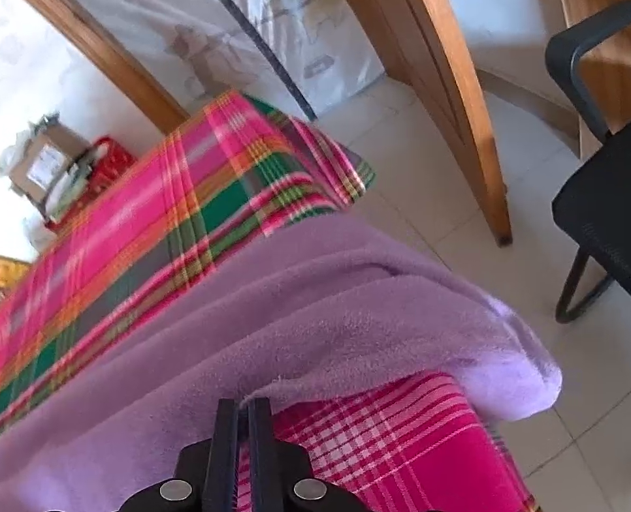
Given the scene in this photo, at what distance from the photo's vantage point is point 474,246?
0.97 meters

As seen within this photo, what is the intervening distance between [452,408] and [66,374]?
0.818 ft

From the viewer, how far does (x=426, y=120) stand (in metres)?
1.33

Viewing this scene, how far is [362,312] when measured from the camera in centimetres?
14.4

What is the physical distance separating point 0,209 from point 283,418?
4.579 ft

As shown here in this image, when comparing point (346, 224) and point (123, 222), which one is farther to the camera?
point (123, 222)

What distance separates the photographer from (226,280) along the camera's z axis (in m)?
0.19

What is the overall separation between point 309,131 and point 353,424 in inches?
16.23

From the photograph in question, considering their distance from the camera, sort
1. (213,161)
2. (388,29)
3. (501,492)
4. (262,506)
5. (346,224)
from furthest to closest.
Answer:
(388,29)
(213,161)
(346,224)
(501,492)
(262,506)

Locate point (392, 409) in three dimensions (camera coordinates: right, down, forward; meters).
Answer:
(0.027, 0.050, 0.125)

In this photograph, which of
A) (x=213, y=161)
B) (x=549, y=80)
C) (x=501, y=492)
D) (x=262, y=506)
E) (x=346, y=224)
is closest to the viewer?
(x=262, y=506)

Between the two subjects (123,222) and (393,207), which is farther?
(393,207)

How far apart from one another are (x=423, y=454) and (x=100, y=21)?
4.973ft

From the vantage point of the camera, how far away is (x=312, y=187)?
22.9 centimetres

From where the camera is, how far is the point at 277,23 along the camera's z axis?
1.35 metres

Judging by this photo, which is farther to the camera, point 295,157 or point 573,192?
point 573,192

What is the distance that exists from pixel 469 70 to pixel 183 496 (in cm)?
71.0

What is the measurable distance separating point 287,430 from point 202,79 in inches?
58.74

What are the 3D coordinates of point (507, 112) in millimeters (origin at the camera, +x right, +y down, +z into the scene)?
(646, -482, 1165)

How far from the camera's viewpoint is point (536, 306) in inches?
31.44

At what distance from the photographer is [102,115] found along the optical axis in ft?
3.46

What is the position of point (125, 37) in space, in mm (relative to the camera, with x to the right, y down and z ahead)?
(-622, -800, 1158)

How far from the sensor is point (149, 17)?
115.4 cm
